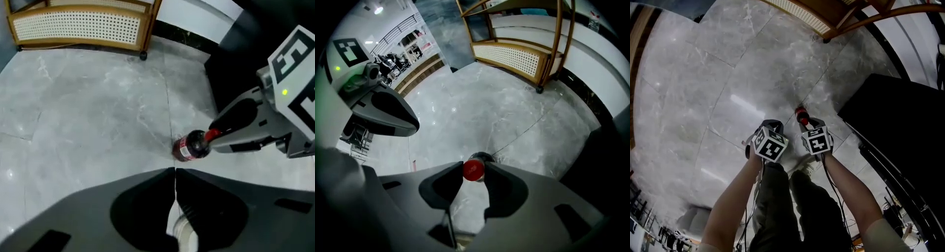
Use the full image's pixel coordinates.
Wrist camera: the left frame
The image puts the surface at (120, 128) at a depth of 321 millimetres.
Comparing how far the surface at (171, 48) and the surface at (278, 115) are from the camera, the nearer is the surface at (278, 115).
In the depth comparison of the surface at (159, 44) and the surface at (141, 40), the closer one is the surface at (141, 40).
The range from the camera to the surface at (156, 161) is 309 millimetres.
